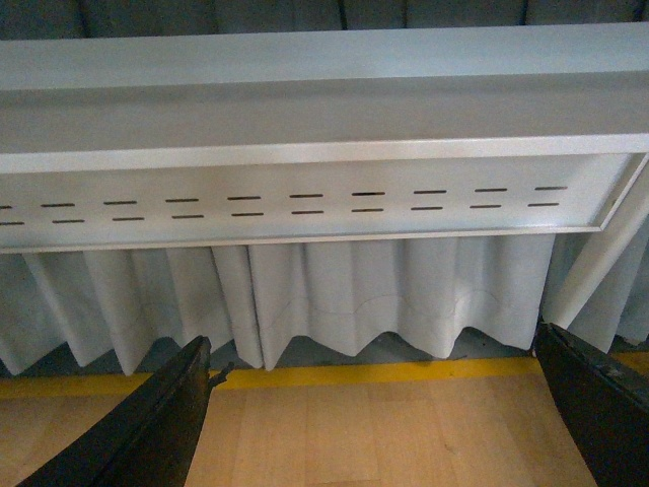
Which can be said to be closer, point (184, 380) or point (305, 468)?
point (184, 380)

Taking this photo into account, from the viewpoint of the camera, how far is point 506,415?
28.11 inches

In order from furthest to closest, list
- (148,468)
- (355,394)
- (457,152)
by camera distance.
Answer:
1. (355,394)
2. (457,152)
3. (148,468)

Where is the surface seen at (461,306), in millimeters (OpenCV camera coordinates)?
(234, 100, 690)

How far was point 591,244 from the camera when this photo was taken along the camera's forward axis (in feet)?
1.963

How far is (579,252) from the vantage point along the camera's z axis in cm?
68.6

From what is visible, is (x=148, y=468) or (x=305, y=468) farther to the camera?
(x=305, y=468)

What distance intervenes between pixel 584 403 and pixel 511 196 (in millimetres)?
499

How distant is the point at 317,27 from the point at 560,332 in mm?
503

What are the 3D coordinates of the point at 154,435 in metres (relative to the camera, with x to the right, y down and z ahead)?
(-0.030, 0.033, 0.071)

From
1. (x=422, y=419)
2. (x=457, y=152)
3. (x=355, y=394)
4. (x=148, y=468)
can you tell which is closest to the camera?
(x=148, y=468)

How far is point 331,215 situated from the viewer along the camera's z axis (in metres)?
0.556

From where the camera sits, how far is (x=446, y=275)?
0.706m

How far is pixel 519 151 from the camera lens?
1.371 ft

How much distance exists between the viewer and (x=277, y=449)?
0.669 metres

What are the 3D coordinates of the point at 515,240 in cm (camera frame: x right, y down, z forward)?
(31.2, -1.2, 65.9)

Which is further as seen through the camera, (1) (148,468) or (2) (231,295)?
(2) (231,295)

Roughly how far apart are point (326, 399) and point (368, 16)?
63.1 cm

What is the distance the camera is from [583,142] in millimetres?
409

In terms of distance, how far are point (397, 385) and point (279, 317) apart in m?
0.277

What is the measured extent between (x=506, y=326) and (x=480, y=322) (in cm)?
4.9

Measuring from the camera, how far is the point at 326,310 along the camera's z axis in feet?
2.254

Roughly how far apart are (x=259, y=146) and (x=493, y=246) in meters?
0.468
